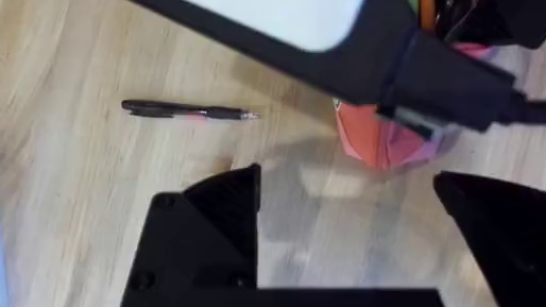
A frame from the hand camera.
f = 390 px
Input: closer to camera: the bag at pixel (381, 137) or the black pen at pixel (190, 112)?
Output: The bag
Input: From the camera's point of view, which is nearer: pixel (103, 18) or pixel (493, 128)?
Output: Pixel (493, 128)
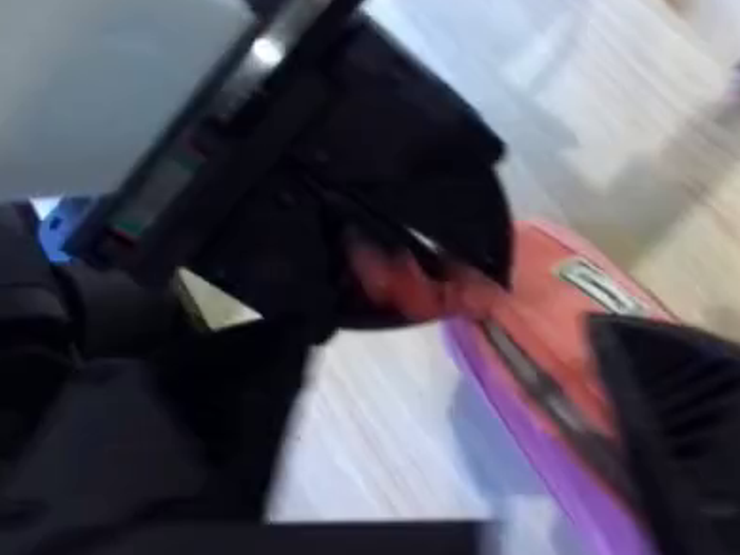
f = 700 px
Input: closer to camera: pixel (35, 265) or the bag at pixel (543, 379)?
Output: The bag at pixel (543, 379)
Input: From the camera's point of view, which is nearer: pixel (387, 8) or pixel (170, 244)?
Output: Pixel (170, 244)
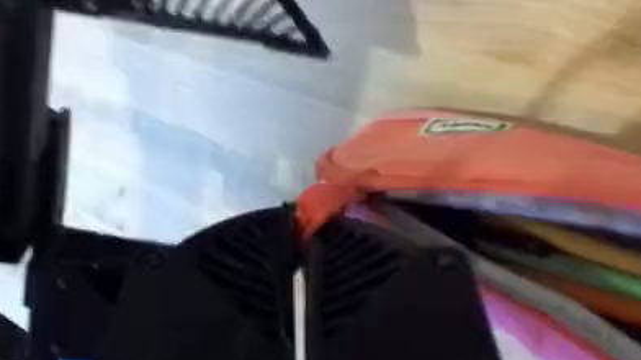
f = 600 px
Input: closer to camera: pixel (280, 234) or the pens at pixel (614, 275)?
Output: Pixel (280, 234)
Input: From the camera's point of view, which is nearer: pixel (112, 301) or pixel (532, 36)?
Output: Pixel (112, 301)
